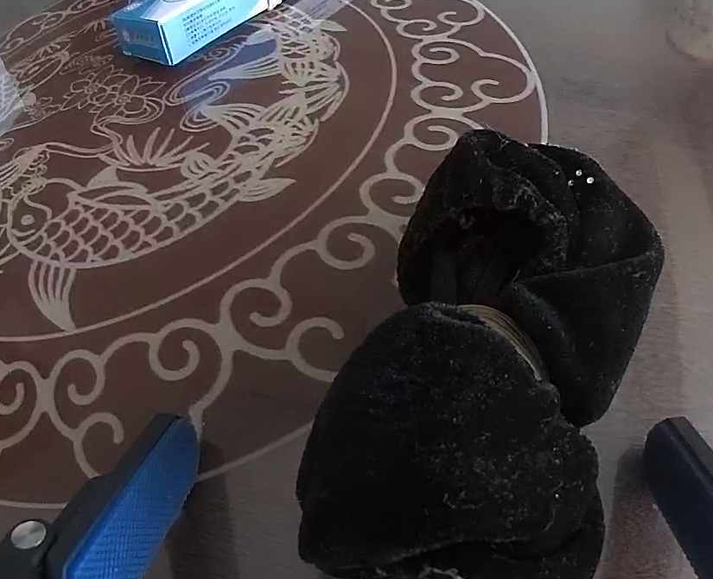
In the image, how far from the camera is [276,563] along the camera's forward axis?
0.104 meters

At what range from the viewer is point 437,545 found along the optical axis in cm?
7.0

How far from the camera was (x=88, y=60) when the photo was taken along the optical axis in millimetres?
235

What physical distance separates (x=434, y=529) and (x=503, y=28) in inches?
8.54

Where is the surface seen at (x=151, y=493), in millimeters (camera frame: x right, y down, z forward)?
(-41, 40, 93)

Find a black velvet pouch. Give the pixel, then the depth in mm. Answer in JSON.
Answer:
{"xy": [495, 358], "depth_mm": 82}

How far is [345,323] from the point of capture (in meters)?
0.136

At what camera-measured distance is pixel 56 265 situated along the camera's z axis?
0.157 m

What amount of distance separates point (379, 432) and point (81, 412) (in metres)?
0.093

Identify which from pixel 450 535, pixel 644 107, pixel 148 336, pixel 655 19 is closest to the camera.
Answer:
pixel 450 535

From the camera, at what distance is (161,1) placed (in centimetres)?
20.2

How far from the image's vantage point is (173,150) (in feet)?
0.597

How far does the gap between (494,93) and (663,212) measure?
77 mm

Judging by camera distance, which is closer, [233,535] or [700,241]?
[233,535]

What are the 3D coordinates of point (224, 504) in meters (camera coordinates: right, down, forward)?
(-0.031, 0.049, 0.113)

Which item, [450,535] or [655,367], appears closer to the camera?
[450,535]

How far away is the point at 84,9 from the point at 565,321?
34.5 cm

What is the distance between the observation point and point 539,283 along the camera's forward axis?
9.6 cm
